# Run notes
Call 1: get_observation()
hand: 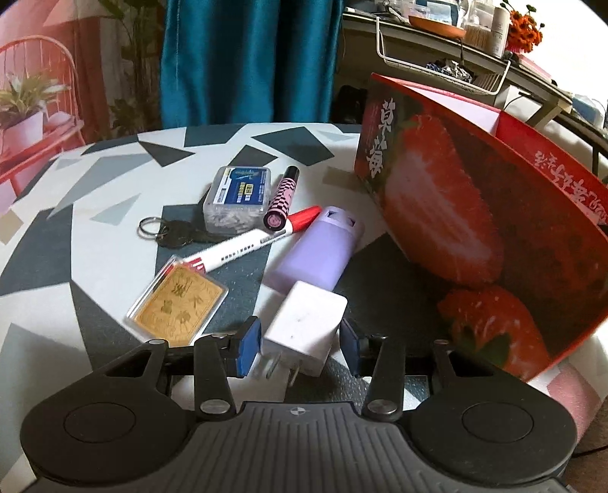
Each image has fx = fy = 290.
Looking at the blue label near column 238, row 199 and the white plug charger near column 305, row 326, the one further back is the blue label.
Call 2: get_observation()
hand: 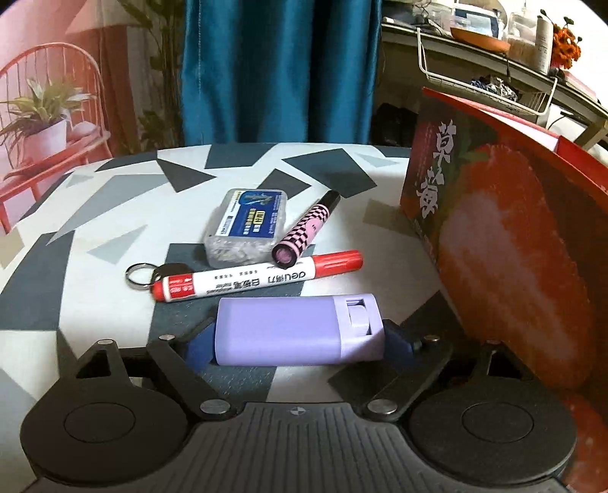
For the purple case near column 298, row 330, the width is 3.4 cm.
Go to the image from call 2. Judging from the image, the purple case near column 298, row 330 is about 7.9 cm long.
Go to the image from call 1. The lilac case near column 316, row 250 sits 19.5 cm from the camera.
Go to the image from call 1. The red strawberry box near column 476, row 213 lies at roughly 14.3 cm from the camera.
